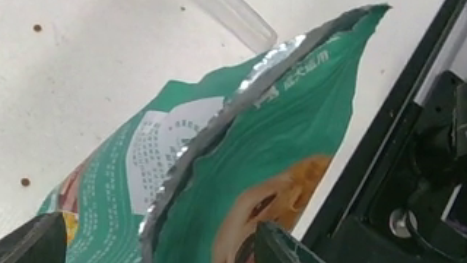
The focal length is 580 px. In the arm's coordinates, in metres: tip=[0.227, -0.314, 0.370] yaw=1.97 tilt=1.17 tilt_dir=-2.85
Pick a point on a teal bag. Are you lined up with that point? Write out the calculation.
Teal bag: at (229, 151)
Going straight down, the gripper lands at: (157, 230)
Offset right in the picture ≈ 0.023 m
Offset up in the picture ≈ 0.025 m
Picture right, in the arm's axes = (cos(yaw), sin(yaw)) = (cos(1.97), sin(1.97)) = (-0.389, 0.921)
Picture up, in the arm's axes = (-sin(yaw), cos(yaw)) = (-0.921, -0.389)
Move = offset right × picture right + offset up × picture up = 0.023 × (-0.389, 0.921) + 0.025 × (-0.921, -0.389) = (-0.032, 0.011) m
Goal = tip + move = (0.227, -0.314) + (-0.032, 0.011) = (0.195, -0.303) m
Distance to move = √((-0.032)² + 0.011²) = 0.034 m
Lined up (within 0.02 m)? 0.034 ≥ 0.02, so no
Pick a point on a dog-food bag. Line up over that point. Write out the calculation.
Dog-food bag: at (253, 168)
Going straight down, the gripper lands at: (157, 230)
Offset right in the picture ≈ 0.039 m
Offset up in the picture ≈ 0.027 m
Picture right, in the arm's axes = (cos(yaw), sin(yaw)) = (cos(1.97), sin(1.97)) = (-0.389, 0.921)
Picture up, in the arm's axes = (-sin(yaw), cos(yaw)) = (-0.921, -0.389)
Move = offset right × picture right + offset up × picture up = 0.039 × (-0.389, 0.921) + 0.027 × (-0.921, -0.389) = (-0.040, 0.025) m
Goal = tip + move = (0.227, -0.314) + (-0.040, 0.025) = (0.187, -0.289) m
Distance to move = √((-0.040)² + 0.025²) = 0.047 m
Lined up to begin with (within 0.02 m)? 0.047 ≥ 0.02, so no
